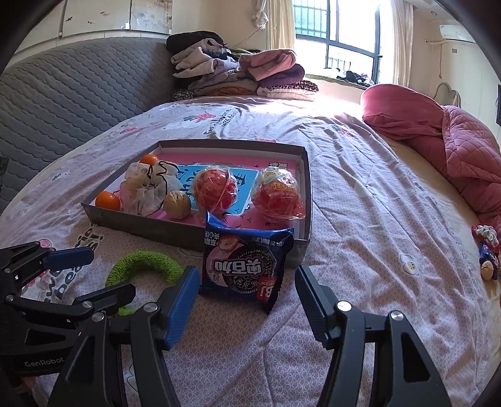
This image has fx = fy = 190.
**Question:** Does the left side of the frame lie nearer to the shallow grey box near x=174, y=234 than the right side does?
**Answer:** yes

**Question:** Which has less clearance from the photo's bottom edge, the red surprise egg near x=214, y=190 or the blue cookie packet near x=244, y=262?
**Answer:** the blue cookie packet

